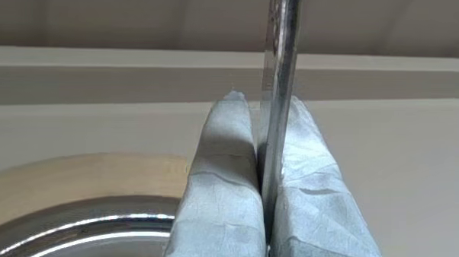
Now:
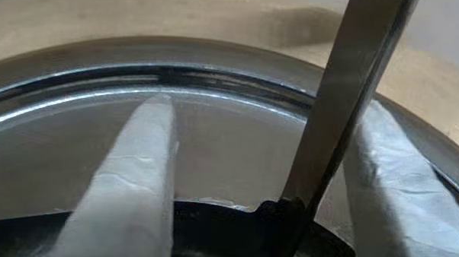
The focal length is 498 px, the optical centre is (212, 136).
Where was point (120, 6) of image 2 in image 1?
[128, 171]
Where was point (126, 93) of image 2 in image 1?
[134, 235]
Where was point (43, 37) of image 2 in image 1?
[76, 191]
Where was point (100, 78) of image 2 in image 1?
[117, 223]
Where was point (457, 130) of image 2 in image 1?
out of view
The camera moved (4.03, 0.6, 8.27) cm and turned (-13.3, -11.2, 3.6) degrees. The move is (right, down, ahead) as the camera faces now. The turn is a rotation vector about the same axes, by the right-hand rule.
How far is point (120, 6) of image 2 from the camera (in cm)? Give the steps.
Same point in image 1: (128, 171)
Lens distortion: small
Corrected for the turn = (128, 171) rotated by (13.3, 11.2, -3.6) degrees = (225, 57)
Shift in x = 225 - 120 = 105 px
Pixels from centre = 225 - 212 = 13 px
Depth = (focal length * move right - pixels from centre * move ahead) / shift = (498 * 4.03 - 13 * 8.27) / 105 = (2006.94 - 107.51) / 105 = 1899.43 / 105 = 18.1 cm
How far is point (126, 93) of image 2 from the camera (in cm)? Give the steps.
Same point in image 1: (134, 235)
Lens distortion: small
Corrected for the turn = (134, 235) rotated by (13.3, 11.2, -3.6) degrees = (235, 119)
Shift in x = 235 - 126 = 109 px
Pixels from centre = 235 - 212 = 23 px
Depth = (focal length * move right - pixels from centre * move ahead) / shift = (498 * 4.03 - 23 * 8.27) / 109 = (2006.94 - 190.21) / 109 = 1816.73 / 109 = 16.7 cm
